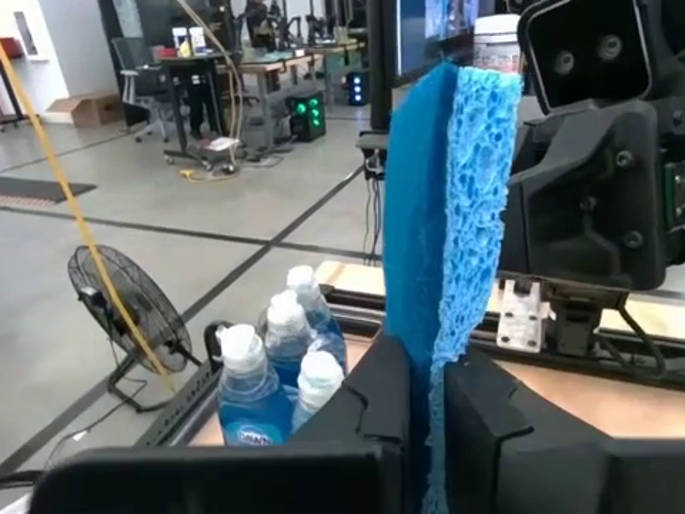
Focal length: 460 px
Camera-to-surface at column 320, row 162 range?
Answer:
435 centimeters.
Estimate depth: the surface at column 179, row 80.
Answer:
436 centimeters.
What's the distance to the surface at column 427, row 263 from the camera position?
Answer:
8 centimeters.
Estimate how far the surface at column 453, row 314 lies from the surface at column 320, row 162 in the physical scene.
Answer:
437 centimeters.
Let me know the depth of the surface at column 480, row 82.
Answer:
7 centimeters.
